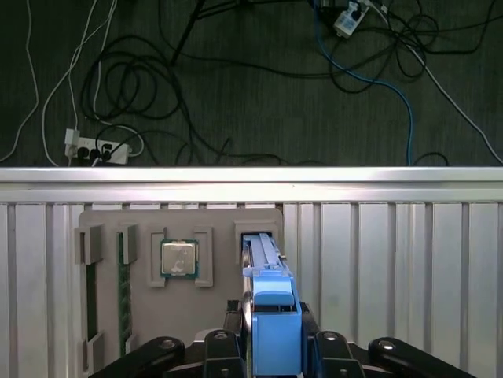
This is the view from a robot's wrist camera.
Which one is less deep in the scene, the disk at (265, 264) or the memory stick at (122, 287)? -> the disk
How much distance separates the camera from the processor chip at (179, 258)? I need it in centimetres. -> roughly 31 cm
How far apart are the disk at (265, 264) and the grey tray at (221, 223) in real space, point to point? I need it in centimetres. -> roughly 15 cm
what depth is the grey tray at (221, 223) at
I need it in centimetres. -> roughly 32 cm
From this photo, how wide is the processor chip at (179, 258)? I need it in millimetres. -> roughly 37 mm
